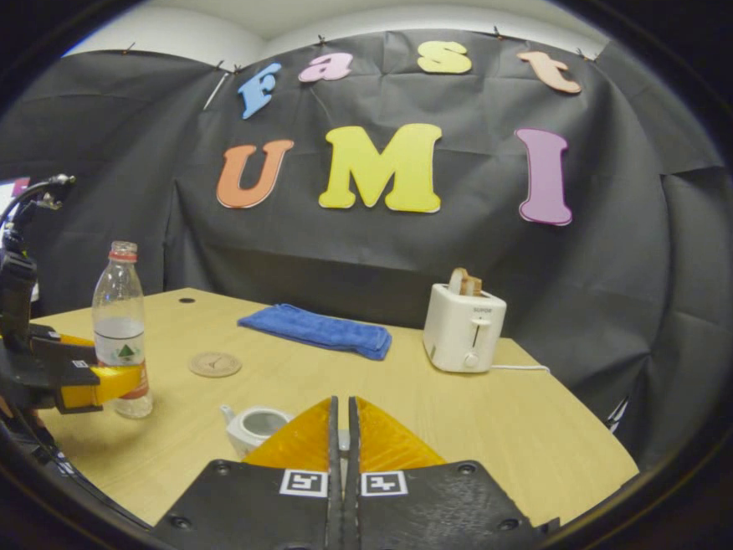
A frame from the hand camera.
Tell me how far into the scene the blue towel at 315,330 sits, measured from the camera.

roughly 23.0 in

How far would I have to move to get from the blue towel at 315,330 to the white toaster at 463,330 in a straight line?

roughly 12.7 in

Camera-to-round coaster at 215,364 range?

roughly 14.6 in

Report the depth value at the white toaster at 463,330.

roughly 17.6 in

